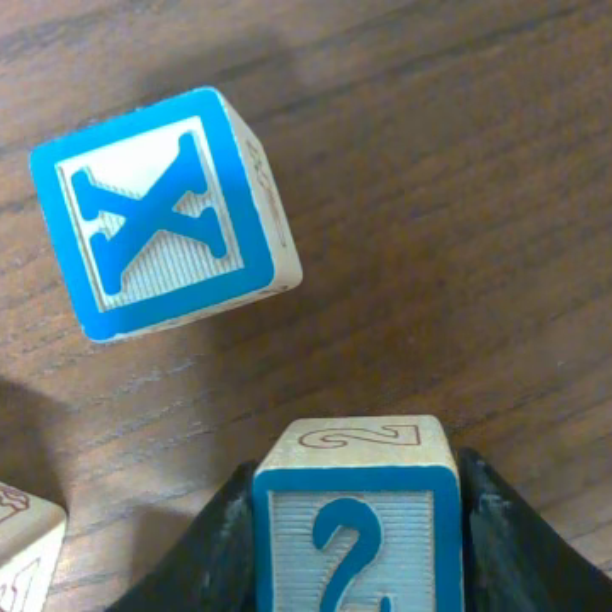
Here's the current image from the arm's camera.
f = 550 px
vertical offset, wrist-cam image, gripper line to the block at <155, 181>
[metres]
up by 0.054 metres

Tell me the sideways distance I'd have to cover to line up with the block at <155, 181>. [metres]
left by 0.027 metres

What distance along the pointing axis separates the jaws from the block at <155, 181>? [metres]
0.008 metres

